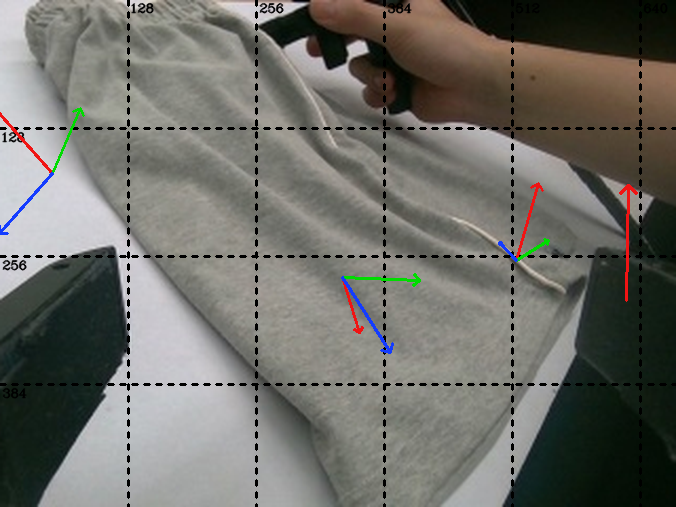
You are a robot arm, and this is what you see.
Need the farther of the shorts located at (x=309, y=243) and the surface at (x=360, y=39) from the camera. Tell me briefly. The surface at (x=360, y=39), I'd say.
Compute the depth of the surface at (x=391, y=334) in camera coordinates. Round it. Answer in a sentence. I'd say 0.23 meters.
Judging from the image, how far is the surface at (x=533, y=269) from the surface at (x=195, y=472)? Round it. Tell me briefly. Best guess: 0.24 meters.
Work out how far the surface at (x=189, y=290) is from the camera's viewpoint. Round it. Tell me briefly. 0.20 meters.
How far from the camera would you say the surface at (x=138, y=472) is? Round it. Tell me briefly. Depth: 0.14 meters.
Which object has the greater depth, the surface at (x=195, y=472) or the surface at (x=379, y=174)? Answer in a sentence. That's the surface at (x=379, y=174).
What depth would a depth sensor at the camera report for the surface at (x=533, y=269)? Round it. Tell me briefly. 0.30 meters, roughly.
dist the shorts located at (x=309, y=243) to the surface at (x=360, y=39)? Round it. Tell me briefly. Straight line: 0.19 meters.
